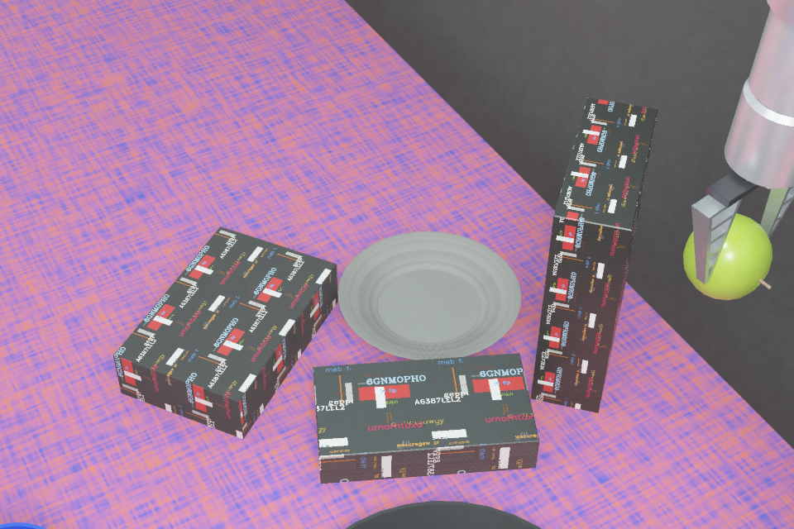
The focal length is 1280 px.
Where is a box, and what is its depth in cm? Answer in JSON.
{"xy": [227, 331], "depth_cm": 109.0}
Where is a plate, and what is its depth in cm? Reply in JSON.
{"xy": [429, 295], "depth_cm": 118.9}
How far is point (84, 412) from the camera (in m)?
1.09
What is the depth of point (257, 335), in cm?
108.7
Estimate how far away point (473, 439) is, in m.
1.03
